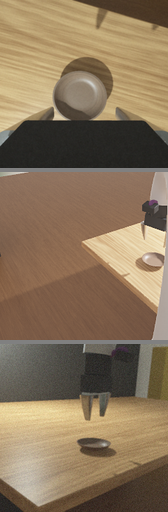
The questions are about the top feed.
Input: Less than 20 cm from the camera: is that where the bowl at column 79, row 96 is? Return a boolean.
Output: false
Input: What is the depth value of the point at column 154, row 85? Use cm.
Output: About 24.0 cm.
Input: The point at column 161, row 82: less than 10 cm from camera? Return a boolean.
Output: false
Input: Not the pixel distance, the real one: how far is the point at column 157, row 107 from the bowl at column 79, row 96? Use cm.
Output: 15.4 cm or so.
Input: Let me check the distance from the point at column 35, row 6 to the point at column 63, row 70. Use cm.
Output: Best guess: 11.5 cm.
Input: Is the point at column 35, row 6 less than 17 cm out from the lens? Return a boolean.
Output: false
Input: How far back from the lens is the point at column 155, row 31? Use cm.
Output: I'd estimate 22.1 cm.
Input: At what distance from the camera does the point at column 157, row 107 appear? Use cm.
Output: 24.9 cm, roughly.
